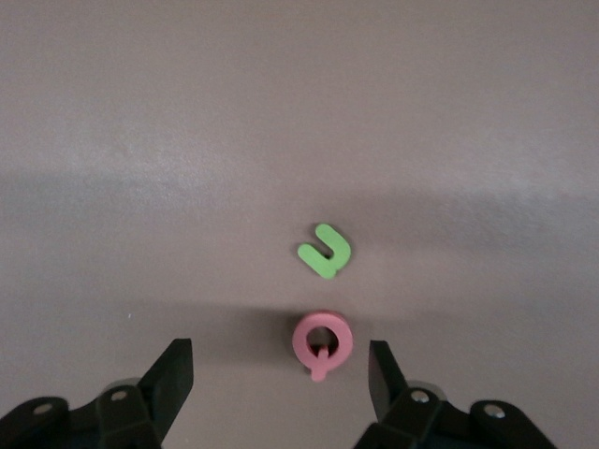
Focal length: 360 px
Should the loose green letter at (341, 252) go down or up in the frame in order to reach the pink letter at (322, 342)? Down.
Should the gripper move right or left so that it ends up farther from the pink letter at (322, 342)? Left.
Hey, the gripper's getting a bit close to the loose green letter at (341, 252) — which way should it scoot sideways to line up? Right.
